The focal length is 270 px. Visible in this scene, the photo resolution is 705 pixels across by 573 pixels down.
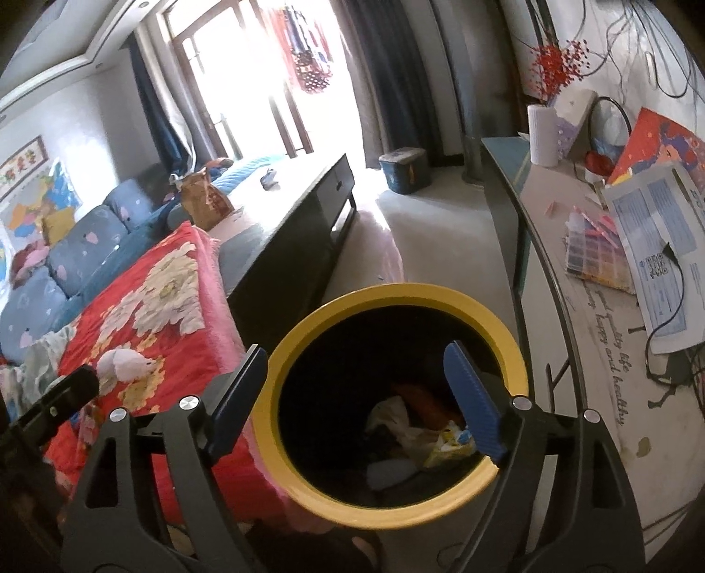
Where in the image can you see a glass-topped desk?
(573, 335)

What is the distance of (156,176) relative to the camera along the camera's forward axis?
7.732 ft

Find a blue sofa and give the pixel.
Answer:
(79, 247)

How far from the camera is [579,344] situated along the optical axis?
256mm

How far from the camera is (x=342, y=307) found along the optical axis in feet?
1.104

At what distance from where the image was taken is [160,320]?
32.1cm

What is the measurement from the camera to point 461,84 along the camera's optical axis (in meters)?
1.199

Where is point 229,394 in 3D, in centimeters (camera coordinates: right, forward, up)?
(-4.1, 7.8, -3.8)

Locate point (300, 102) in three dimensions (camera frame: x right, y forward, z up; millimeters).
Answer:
(-516, 2234, 1768)

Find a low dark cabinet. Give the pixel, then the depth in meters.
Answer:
(300, 212), 0.958 meters

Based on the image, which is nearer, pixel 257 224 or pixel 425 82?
pixel 257 224

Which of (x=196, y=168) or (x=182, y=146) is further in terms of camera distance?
(x=196, y=168)

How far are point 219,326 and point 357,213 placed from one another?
1459mm

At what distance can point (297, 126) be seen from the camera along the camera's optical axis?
217.0 centimetres

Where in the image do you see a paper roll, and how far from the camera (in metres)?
(544, 135), 0.583 metres

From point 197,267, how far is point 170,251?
21.0 cm

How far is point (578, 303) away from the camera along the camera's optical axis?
0.979 ft

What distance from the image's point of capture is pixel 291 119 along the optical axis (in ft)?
7.063

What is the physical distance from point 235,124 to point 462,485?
3046mm

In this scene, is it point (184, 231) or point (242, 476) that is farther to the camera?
point (184, 231)

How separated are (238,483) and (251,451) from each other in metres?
0.033
